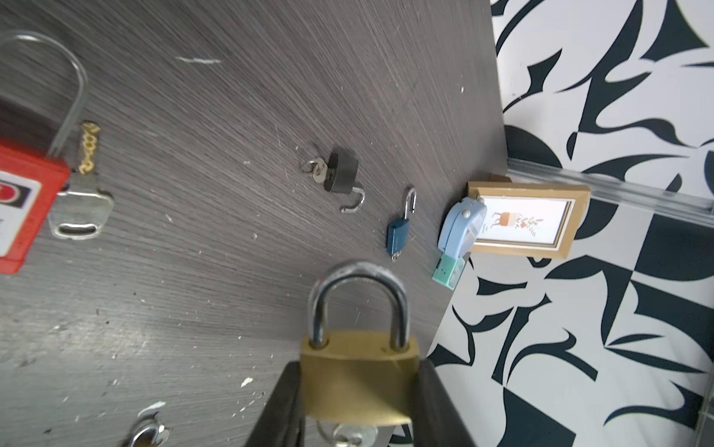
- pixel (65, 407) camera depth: 16.6 cm
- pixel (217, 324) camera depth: 22.4 cm
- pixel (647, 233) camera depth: 62.5 cm
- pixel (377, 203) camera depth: 34.0 cm
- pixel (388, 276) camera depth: 7.9 cm
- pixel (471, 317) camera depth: 72.9 cm
